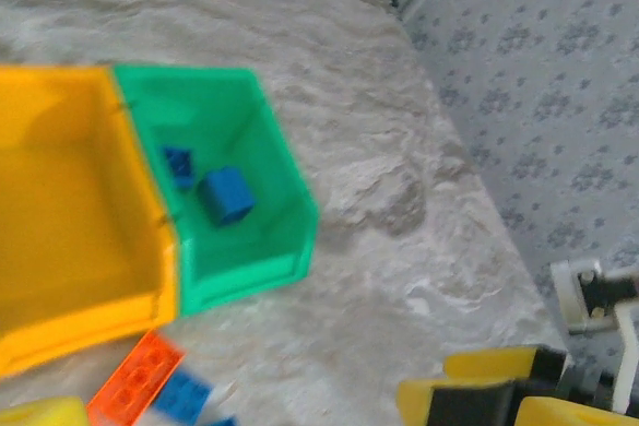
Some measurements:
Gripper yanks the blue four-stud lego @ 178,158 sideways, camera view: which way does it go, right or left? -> right
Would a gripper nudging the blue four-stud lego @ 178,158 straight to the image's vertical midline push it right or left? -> right
